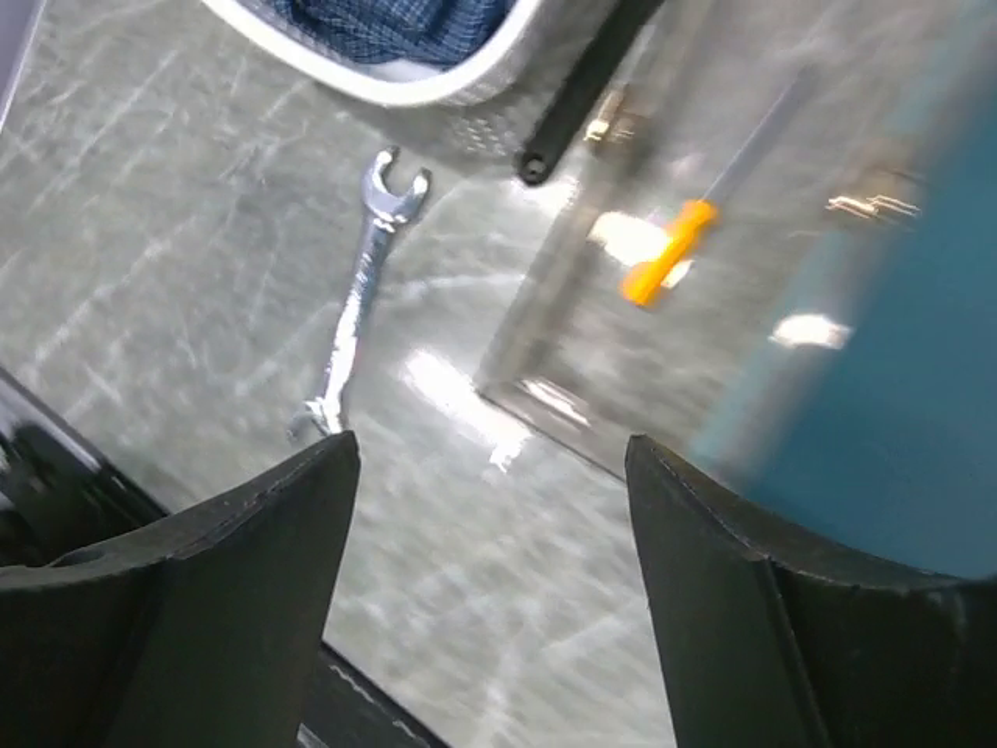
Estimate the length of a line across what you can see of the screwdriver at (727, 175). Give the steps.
Physical size ~ 16.3 cm
Endpoints: (631, 300), (812, 65)
Size in the image = sqrt((812 - 631)**2 + (300 - 65)**2) = 297 px
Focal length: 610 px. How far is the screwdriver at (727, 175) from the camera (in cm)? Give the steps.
Distance = focal length * physical size / size in the image = 610 * 16.3 / 297 = 33.5 cm
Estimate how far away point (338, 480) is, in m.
0.134
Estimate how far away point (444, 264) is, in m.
0.407
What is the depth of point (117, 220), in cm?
48.1
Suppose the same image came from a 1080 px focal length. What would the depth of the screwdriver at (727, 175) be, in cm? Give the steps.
Distance = focal length * physical size / size in the image = 1080 * 16.3 / 297 = 59.3 cm
